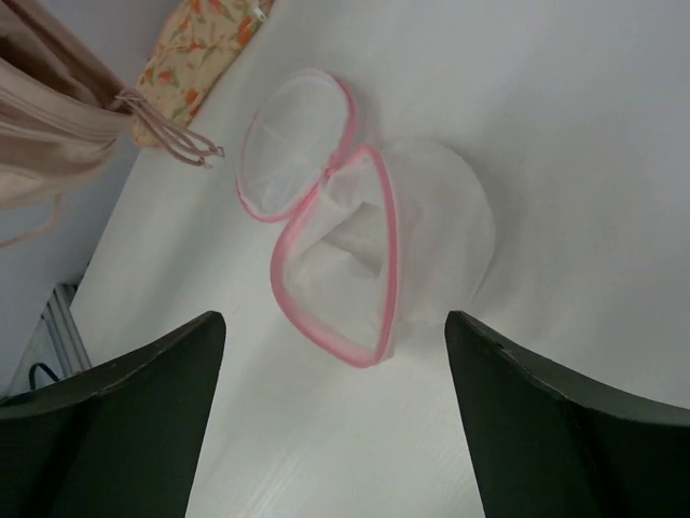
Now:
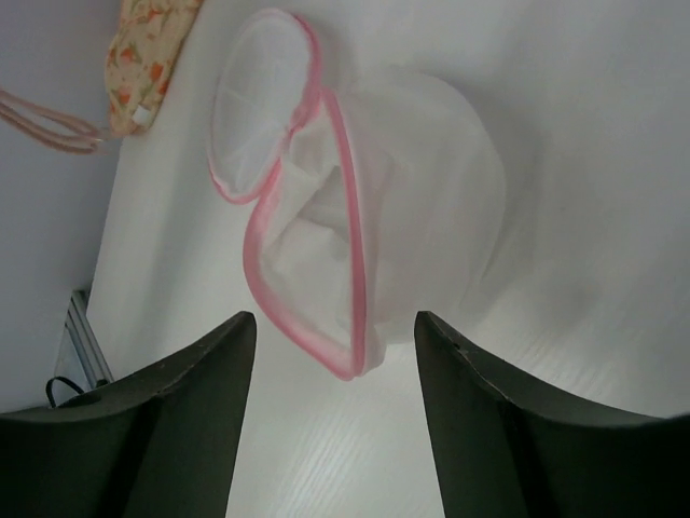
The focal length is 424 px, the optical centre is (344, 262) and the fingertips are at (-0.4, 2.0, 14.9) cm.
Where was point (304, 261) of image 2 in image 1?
[322, 276]
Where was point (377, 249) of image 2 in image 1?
[404, 269]
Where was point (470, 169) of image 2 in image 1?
[470, 220]
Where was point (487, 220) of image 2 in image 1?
[479, 259]
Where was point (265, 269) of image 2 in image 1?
[286, 279]
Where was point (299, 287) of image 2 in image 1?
[316, 296]
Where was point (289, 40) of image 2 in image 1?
[328, 97]
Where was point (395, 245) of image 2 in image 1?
[414, 268]
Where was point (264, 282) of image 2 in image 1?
[285, 289]
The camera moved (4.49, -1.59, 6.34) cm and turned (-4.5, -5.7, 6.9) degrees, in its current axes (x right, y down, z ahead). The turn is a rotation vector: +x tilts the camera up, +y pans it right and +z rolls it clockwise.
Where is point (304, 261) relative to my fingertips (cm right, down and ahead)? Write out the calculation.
Match in image 1: (322, 276)
Lens distortion: small
Without the rotation = (322, 276) rotated by (4.5, 5.7, -6.9) degrees = (364, 243)
Shift in x = 364 - 304 = 60 px
Pixels from centre = 364 - 344 = 20 px
Depth = (focal length * move right - pixels from centre * move ahead) / shift = (424 * 4.49 - 20 * 6.34) / 60 = (1903.76 - 126.8) / 60 = 1776.96 / 60 = 29.6 cm
Right of the camera = (x - centre x) * depth / focal length = (304 - 344) * 29.6 / 424 = -2.8 cm
Down from the camera = (y - centre y) * depth / focal length = (261 - 262) * 29.6 / 424 = -0.1 cm
Offset = (right, down, depth) - fingertips = (-2.8, -0.1, 29.6) - (-0.4, 2.0, 14.9) = (-2.4, -2.1, 14.7) cm
If I closed now, would that point be between the fingertips? no
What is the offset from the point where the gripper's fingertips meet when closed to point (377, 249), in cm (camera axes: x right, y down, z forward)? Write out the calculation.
Match in image 1: (404, 269)
Lens distortion: small
Without the rotation = (404, 269) rotated by (4.5, 5.7, -6.9) degrees = (446, 226)
Shift in x = 446 - 377 = 69 px
Pixels from centre = 446 - 344 = 102 px
Depth = (focal length * move right - pixels from centre * move ahead) / shift = (424 * 4.49 - 102 * 6.34) / 69 = (1903.76 - 646.68) / 69 = 1257.08 / 69 = 18.2 cm
Right of the camera = (x - centre x) * depth / focal length = (377 - 344) * 18.2 / 424 = 1.4 cm
Down from the camera = (y - centre y) * depth / focal length = (249 - 262) * 18.2 / 424 = -0.6 cm
Offset = (right, down, depth) - fingertips = (1.4, -0.6, 18.2) - (-0.4, 2.0, 14.9) = (1.8, -2.6, 3.3) cm
If I closed now, would that point be between the fingertips? no
